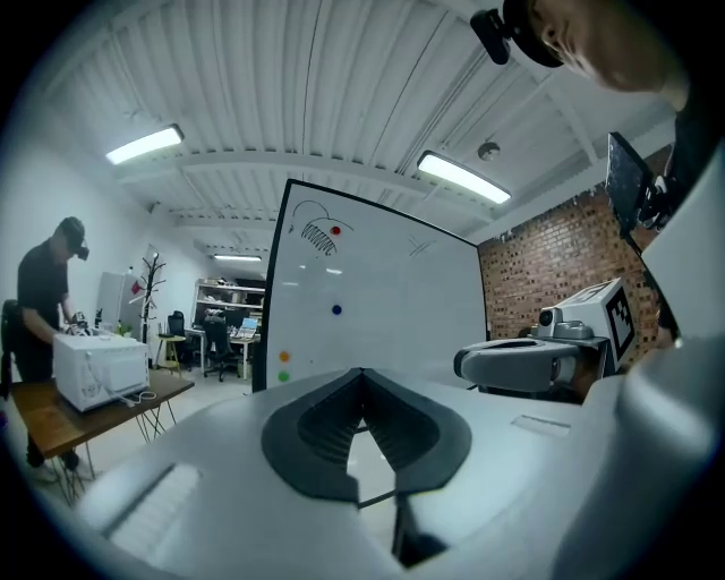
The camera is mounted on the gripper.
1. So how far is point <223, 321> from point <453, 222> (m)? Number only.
4.311
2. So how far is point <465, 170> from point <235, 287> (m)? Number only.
4.679
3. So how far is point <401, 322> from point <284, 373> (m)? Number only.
0.445
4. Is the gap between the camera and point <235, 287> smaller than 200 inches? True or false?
true
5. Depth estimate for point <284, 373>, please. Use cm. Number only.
44.2
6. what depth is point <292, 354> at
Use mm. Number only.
463
